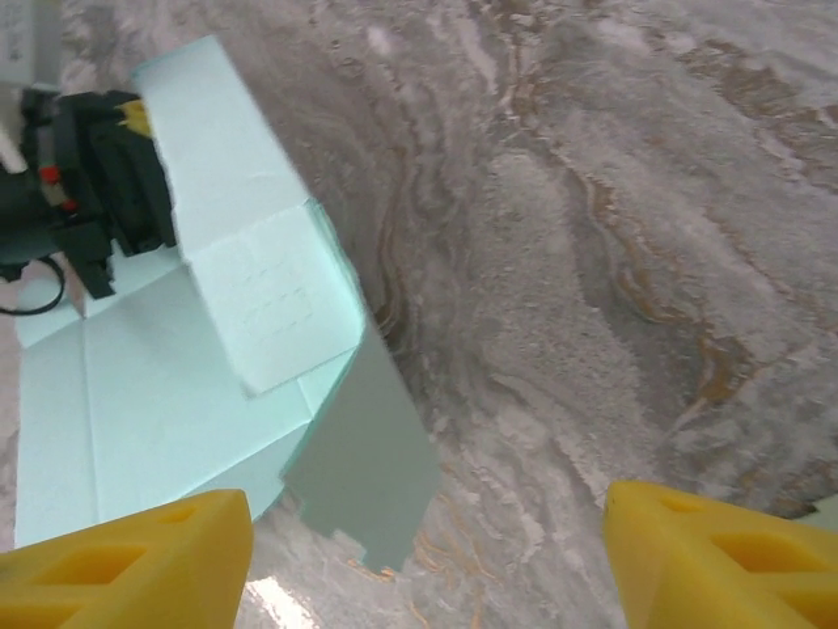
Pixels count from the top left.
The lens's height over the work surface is 236 mm.
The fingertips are 141 mm off the work surface.
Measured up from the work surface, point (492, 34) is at 0 mm.
